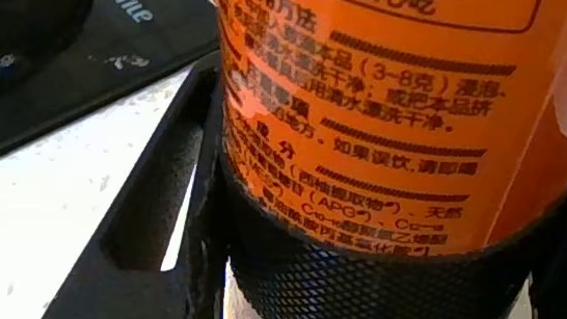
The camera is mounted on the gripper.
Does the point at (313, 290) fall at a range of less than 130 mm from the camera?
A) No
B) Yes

B)

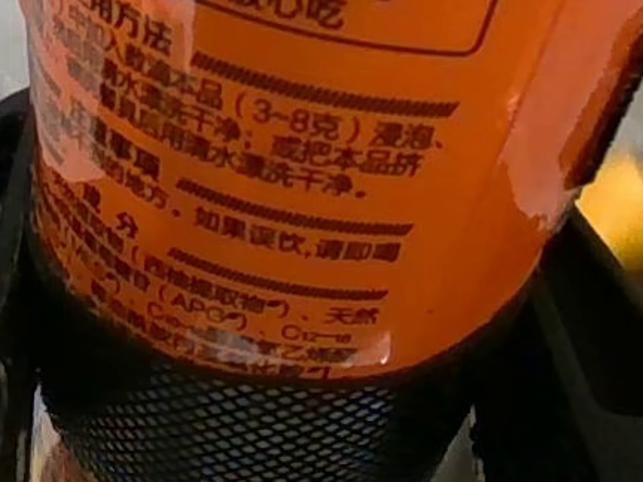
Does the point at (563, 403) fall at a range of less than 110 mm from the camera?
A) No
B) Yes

B)

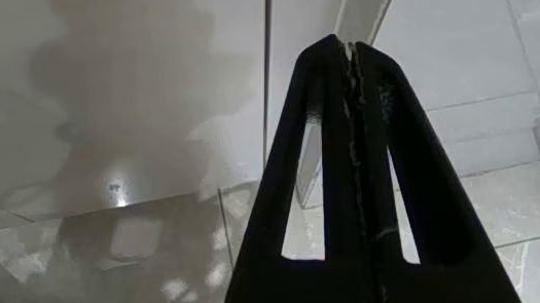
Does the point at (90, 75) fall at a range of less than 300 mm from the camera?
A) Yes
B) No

B)

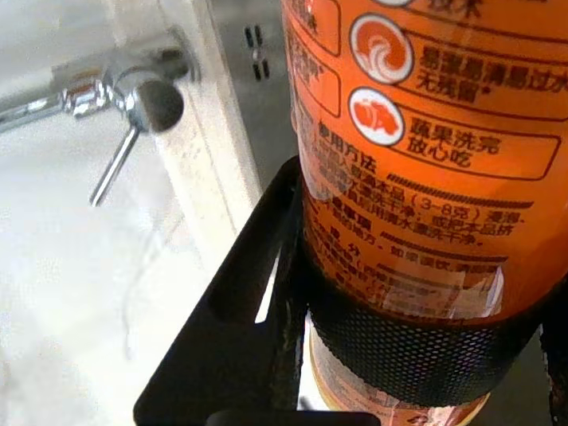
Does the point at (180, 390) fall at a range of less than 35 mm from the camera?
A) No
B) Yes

A)

